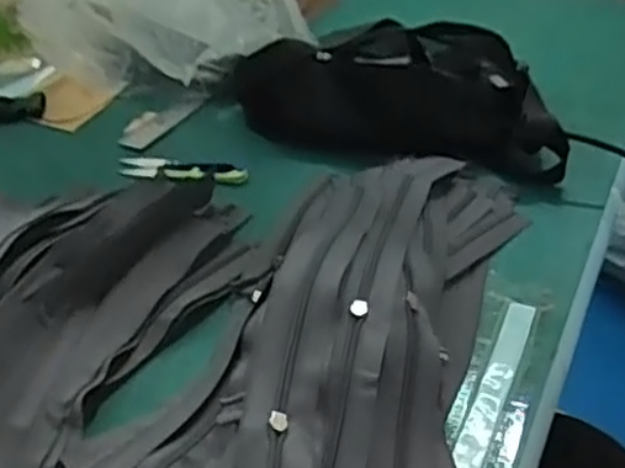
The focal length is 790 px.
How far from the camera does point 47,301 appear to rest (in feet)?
1.761

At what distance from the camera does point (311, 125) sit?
735 millimetres

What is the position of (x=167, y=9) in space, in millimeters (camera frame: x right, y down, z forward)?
(-122, -189, 712)

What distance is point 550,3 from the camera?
102.7cm

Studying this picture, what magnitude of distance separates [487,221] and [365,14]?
0.572 metres

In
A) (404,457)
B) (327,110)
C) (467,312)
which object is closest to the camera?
(404,457)

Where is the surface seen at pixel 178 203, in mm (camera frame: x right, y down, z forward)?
(-109, -23, 660)

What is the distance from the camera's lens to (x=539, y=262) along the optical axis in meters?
0.598

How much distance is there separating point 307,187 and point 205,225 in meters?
0.113

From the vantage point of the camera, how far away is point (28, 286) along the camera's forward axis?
1.761 feet

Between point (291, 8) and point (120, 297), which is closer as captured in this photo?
point (120, 297)

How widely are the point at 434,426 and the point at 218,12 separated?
1.486ft

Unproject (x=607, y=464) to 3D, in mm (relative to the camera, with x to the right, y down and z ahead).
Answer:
(247, 193, 626)

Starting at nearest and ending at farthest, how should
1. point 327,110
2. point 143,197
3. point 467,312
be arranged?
point 467,312 → point 143,197 → point 327,110

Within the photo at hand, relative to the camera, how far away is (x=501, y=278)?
1.910 feet

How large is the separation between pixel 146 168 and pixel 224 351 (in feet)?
0.880

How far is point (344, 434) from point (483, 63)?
0.452 m

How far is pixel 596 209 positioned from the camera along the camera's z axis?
2.137 feet

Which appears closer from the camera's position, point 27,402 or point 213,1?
point 27,402

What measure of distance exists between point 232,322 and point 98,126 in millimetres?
326

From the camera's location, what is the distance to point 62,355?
51.2cm

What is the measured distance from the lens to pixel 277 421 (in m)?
0.420

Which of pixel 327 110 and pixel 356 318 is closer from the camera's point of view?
pixel 356 318
